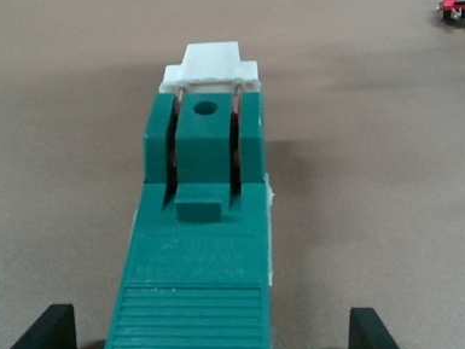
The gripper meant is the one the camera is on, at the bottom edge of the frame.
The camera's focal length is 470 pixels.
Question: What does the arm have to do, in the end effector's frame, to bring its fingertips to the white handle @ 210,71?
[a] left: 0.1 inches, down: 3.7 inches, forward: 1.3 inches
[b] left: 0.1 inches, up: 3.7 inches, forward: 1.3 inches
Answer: b

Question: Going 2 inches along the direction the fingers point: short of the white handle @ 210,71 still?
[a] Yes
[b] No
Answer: b

